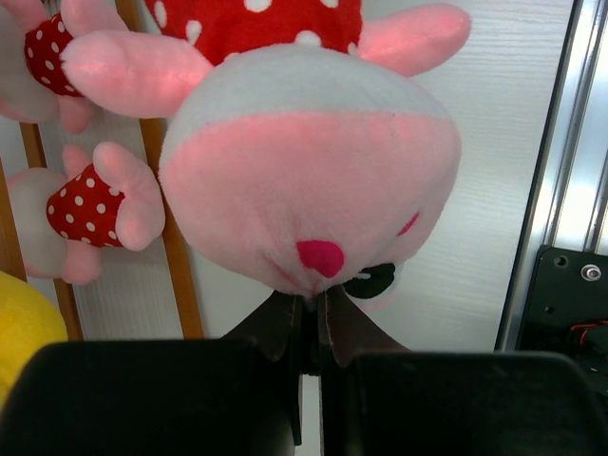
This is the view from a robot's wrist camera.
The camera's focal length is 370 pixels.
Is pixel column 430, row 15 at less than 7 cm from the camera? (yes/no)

No.

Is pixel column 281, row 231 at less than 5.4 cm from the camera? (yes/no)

No.

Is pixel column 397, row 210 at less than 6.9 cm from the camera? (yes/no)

No.

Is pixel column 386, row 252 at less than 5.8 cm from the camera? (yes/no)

No.

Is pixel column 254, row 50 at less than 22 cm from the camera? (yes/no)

Yes.

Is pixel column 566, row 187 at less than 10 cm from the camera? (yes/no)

No.

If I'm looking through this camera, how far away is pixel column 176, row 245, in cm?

38.2 cm.

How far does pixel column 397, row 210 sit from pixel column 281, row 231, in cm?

3.1 cm.

